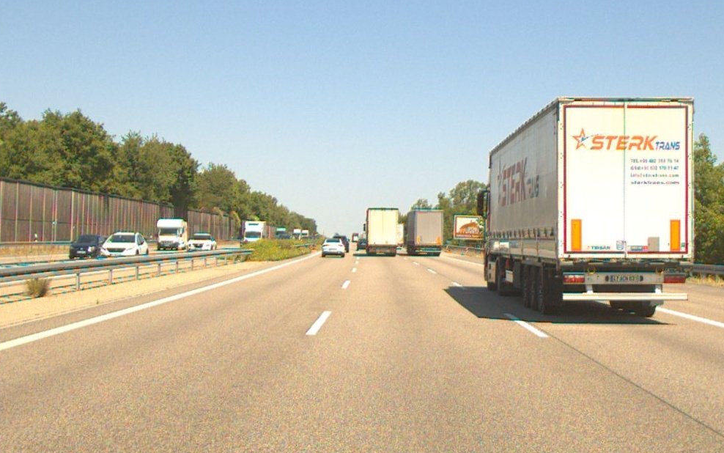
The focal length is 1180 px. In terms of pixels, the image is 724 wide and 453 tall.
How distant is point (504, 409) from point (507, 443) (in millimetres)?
1883

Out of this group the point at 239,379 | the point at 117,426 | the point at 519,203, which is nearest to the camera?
the point at 117,426

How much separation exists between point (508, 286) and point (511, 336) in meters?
13.0

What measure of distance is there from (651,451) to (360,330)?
1098 cm

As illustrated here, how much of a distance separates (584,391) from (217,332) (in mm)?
8557

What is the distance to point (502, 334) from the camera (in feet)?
62.3

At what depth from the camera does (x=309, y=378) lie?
12.7 meters

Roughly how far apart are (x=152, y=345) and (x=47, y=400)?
5611 millimetres

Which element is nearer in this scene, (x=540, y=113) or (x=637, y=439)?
(x=637, y=439)

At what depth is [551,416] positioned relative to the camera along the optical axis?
10.2 meters

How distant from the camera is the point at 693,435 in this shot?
364 inches

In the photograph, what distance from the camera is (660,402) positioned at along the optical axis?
1105 cm

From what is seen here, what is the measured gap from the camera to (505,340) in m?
17.9

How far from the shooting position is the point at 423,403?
1100cm

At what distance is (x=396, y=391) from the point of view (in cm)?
1180

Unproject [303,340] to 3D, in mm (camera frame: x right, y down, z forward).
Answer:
(-851, 1603, 17513)

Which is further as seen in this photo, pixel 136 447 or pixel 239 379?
pixel 239 379

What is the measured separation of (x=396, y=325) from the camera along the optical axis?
2118 cm

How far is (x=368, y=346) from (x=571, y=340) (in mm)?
3309

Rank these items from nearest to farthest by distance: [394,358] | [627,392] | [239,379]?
1. [627,392]
2. [239,379]
3. [394,358]

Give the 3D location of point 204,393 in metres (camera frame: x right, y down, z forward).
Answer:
(-1.53, 1.56, 11.67)

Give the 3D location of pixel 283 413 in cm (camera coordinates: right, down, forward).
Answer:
(-68, 155, 1032)

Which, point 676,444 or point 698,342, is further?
point 698,342
